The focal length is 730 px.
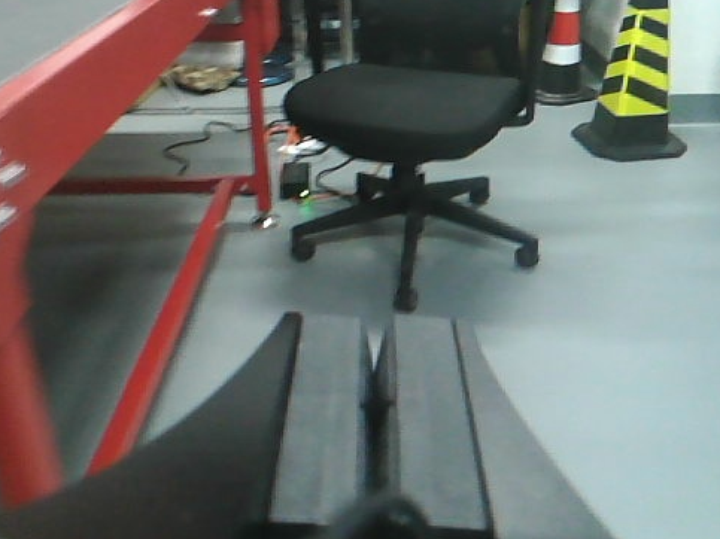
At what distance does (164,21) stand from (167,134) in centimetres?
176.1

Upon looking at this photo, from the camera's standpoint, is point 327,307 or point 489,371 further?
point 327,307

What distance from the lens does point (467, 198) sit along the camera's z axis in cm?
217.5

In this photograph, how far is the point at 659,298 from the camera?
1721 millimetres

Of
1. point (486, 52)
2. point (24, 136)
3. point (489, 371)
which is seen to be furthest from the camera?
point (486, 52)

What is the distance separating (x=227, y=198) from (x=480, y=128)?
28.70 inches

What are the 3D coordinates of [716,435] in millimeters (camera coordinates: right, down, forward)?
(632, 292, 1341)

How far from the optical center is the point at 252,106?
191.1 cm

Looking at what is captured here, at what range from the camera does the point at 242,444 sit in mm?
88

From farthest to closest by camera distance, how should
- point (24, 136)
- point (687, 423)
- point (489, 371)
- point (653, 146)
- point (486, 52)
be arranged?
point (653, 146)
point (486, 52)
point (687, 423)
point (24, 136)
point (489, 371)

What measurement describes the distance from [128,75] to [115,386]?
0.79m

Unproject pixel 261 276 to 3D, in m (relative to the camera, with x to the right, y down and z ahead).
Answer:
(-0.242, 0.016, 1.830)

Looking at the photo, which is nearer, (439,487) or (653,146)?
(439,487)

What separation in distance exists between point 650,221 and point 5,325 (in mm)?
1820

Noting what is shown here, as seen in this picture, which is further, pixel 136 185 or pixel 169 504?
pixel 136 185

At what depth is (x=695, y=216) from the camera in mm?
2074

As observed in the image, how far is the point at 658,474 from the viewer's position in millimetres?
1266

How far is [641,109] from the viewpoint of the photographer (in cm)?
240.9

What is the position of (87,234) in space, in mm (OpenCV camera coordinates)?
(-745, -97, 2022)

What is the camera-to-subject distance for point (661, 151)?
2429 millimetres

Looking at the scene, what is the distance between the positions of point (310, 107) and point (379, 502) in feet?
5.08

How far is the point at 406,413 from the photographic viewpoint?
3.80 inches

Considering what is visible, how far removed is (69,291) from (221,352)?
0.47m
